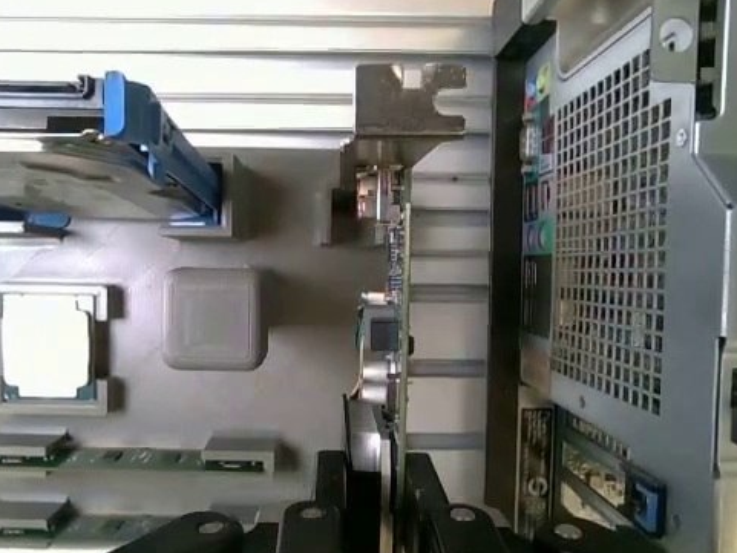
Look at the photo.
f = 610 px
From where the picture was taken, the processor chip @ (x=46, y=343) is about 29 cm away.
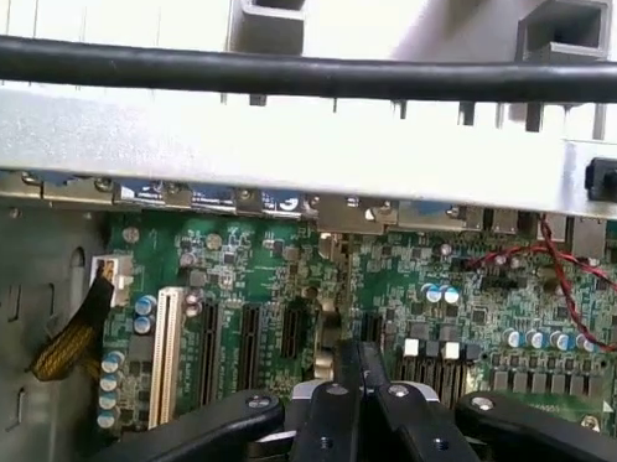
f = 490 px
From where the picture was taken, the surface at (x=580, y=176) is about 10 cm away.
